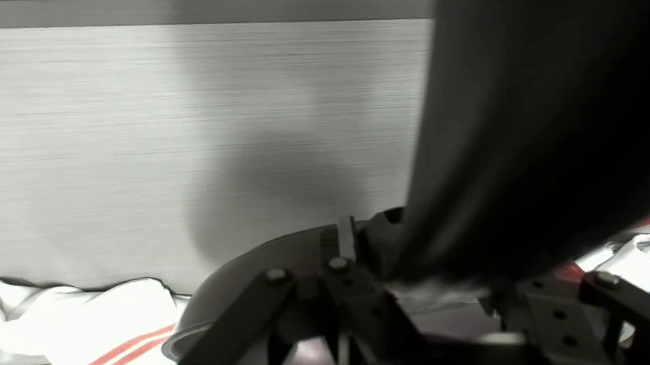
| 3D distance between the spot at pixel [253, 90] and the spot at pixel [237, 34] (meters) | 0.05 |
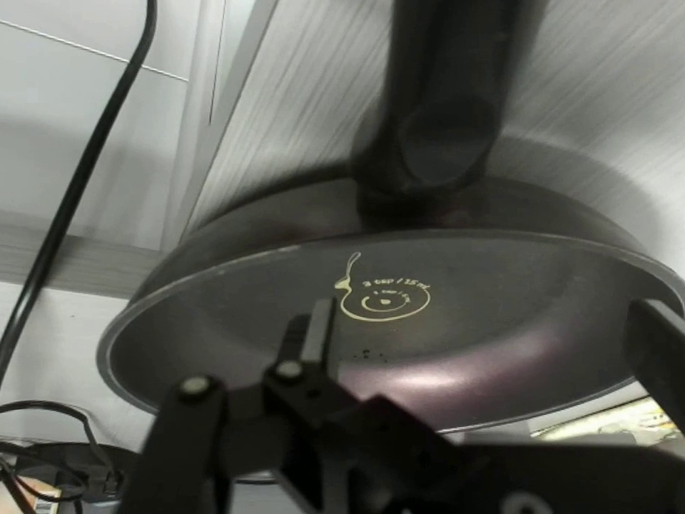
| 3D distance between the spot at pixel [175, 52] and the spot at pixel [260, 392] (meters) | 0.47 |
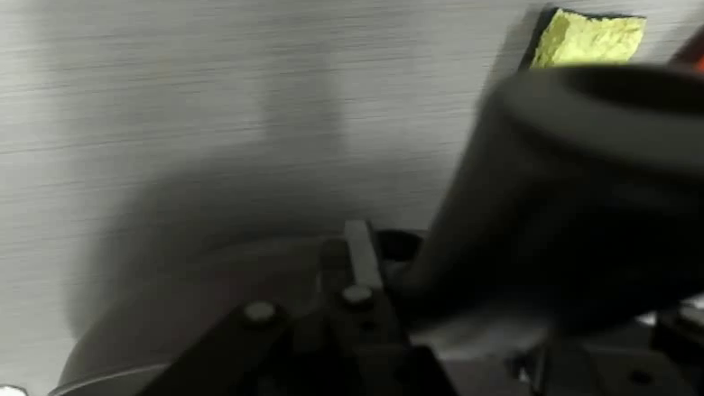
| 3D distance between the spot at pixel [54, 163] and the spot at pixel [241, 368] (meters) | 0.27 |
